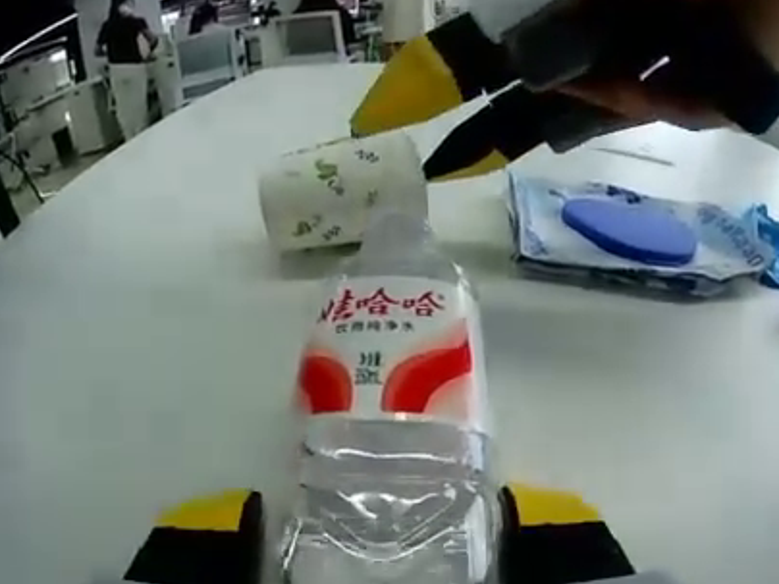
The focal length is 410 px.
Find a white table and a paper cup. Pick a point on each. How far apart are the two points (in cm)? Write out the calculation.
White table: at (97, 340), depth ≈ 18.0 cm
Paper cup: at (338, 193), depth ≈ 19.0 cm
Offset in the image plane ≈ 15.0 cm
Depth offset = 19.0 - 18.0 = 1.0 cm
Total distance = √(offset in the image plane² + depth offset²) = √(15.0² + 1.0²) = 15.0 cm
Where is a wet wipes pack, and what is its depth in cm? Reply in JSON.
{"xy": [639, 232], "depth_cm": 22.7}
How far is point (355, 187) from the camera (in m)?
0.189
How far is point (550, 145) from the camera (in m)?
0.173
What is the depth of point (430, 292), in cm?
11.4
